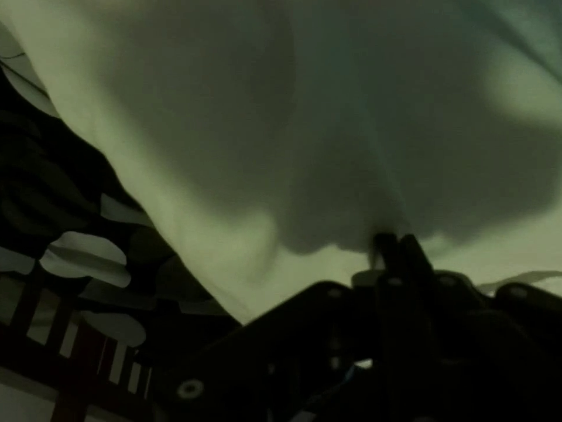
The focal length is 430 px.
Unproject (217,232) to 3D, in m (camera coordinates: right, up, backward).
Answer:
(-0.025, -0.009, -0.173)

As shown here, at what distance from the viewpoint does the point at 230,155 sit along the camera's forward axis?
6.50 inches

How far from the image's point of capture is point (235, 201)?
0.170 metres

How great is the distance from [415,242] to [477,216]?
31mm

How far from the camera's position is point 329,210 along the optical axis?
0.538ft

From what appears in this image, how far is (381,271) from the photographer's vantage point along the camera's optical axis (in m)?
0.141

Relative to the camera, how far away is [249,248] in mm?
173

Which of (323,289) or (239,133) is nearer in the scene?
(323,289)

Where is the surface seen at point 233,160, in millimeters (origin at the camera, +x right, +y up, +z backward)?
(-18, 19, -166)

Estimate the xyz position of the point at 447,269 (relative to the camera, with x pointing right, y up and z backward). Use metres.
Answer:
(0.071, -0.025, -0.177)

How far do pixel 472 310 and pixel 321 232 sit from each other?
7.2cm

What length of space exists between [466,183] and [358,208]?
0.043m

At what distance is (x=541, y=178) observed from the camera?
15.7 cm

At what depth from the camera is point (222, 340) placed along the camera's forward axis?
100 mm

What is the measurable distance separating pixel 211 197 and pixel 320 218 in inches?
1.71

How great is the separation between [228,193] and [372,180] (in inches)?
2.19

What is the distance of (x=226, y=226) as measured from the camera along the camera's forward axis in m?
0.172

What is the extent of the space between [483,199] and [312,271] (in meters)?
0.073

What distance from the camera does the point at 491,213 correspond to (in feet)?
0.541

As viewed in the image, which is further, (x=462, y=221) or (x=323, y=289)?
(x=462, y=221)
